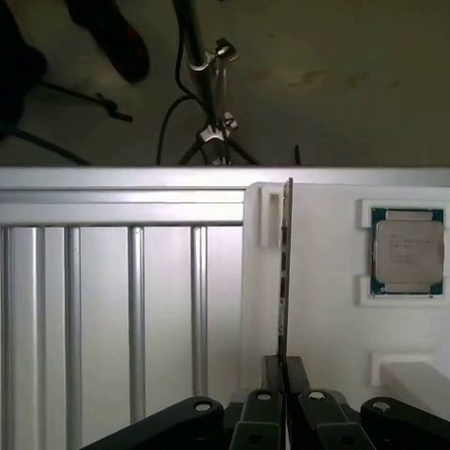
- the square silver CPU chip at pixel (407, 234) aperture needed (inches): 1.7
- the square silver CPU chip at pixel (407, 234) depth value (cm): 21.9
